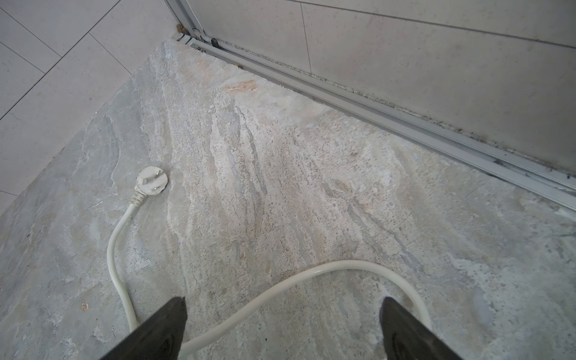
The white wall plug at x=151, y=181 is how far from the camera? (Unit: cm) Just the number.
24.5

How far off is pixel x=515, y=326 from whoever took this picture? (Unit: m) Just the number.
0.125

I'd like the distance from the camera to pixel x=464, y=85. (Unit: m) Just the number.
0.186

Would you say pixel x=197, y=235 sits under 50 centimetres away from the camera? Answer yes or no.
Yes

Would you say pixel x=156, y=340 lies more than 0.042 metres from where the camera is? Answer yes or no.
Yes

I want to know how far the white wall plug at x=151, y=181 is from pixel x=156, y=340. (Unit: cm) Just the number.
21.6

